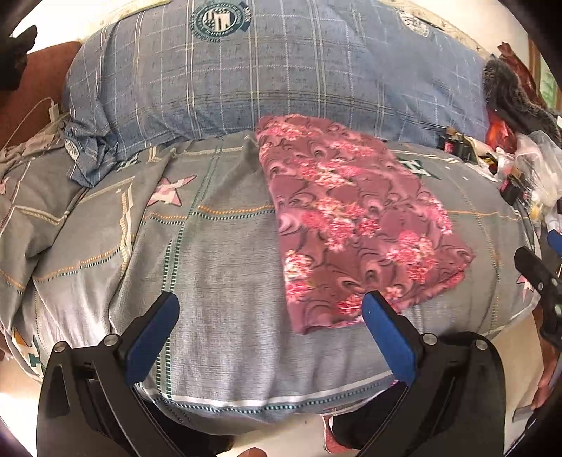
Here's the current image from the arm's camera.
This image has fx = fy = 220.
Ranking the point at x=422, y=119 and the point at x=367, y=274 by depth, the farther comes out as the point at x=422, y=119.
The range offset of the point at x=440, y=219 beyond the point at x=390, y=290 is 3.2 centimeters.
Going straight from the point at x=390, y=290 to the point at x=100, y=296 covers 29.3 centimeters.
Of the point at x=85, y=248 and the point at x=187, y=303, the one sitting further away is the point at x=85, y=248.
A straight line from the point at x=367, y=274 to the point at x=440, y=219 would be 12.7 centimeters long.
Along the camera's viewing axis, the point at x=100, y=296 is 17.7 centimeters out.
